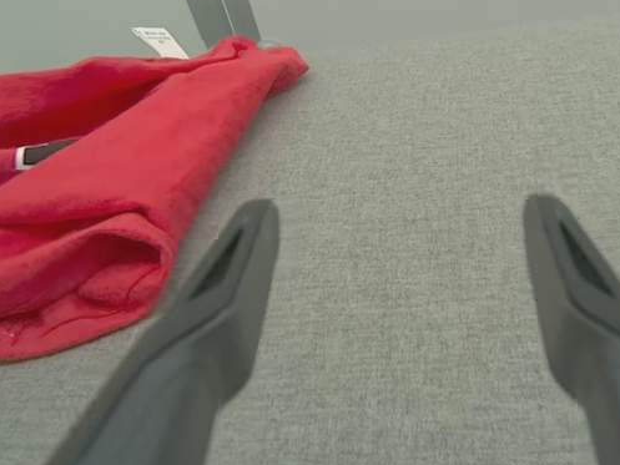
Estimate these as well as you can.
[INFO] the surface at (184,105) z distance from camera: 0.294 meters
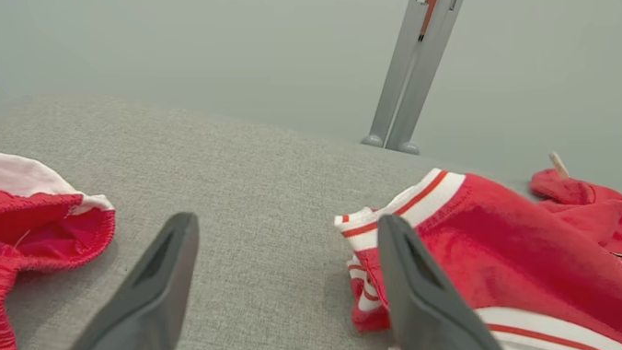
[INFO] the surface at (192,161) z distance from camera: 0.368 meters
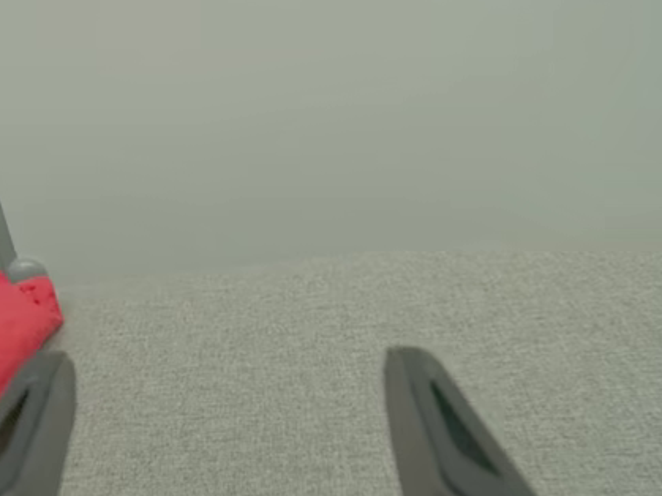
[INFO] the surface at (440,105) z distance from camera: 0.735 meters
